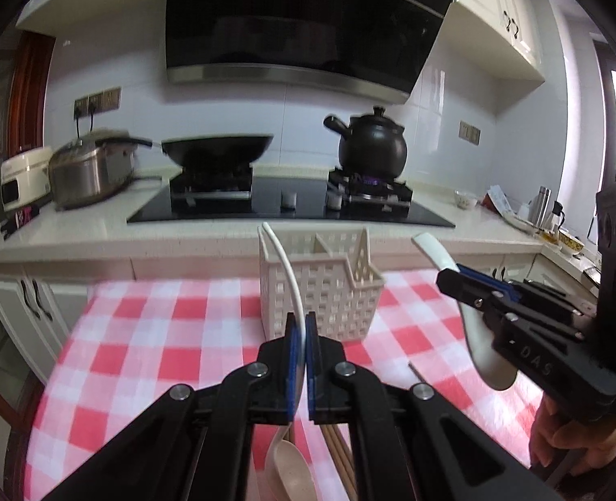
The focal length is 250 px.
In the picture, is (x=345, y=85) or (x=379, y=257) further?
(x=345, y=85)

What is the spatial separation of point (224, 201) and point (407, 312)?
460 mm

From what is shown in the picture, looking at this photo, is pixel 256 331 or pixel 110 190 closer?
pixel 256 331

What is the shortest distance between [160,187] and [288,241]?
60.3cm

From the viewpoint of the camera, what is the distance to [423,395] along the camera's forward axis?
61 millimetres

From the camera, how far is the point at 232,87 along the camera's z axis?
29.94 inches

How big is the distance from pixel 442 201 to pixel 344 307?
0.88m

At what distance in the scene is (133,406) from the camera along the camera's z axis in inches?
7.57

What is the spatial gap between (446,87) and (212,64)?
105.2cm

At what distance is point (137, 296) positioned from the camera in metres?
0.37

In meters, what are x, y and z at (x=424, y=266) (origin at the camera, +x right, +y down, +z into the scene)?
(0.282, 0.037, 0.559)

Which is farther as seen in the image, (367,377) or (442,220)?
(442,220)

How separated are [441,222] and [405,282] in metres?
0.22

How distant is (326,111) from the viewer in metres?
0.88

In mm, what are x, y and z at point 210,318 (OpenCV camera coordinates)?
(-150, 103, 355)

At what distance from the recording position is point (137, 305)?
34.8 centimetres

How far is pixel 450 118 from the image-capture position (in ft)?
3.23

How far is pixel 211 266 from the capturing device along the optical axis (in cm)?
43.2

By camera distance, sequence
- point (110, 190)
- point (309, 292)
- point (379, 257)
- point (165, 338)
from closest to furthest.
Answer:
point (309, 292) → point (165, 338) → point (379, 257) → point (110, 190)

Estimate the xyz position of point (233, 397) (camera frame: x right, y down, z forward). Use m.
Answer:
(-0.021, 0.043, 0.061)

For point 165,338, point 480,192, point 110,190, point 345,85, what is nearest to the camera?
point 165,338

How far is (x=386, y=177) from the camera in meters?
0.68

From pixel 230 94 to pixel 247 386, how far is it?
97.9 centimetres
